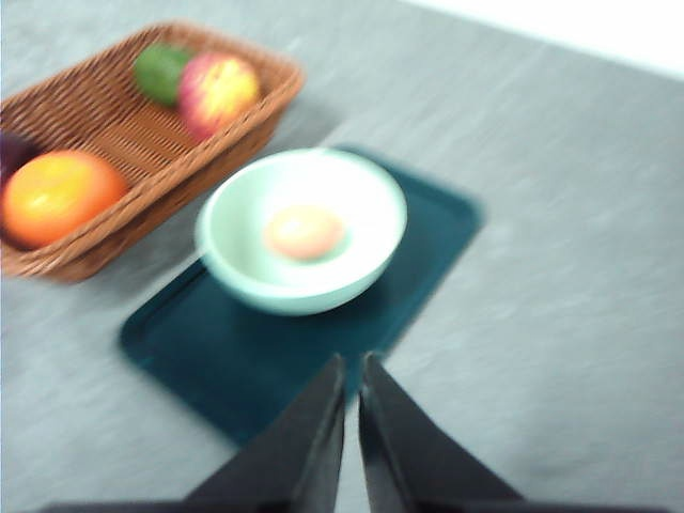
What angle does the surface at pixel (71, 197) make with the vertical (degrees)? 55°
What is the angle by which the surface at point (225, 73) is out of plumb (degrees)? 70°
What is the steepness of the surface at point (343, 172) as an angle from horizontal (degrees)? 61°
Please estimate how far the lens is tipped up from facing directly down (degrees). 39°
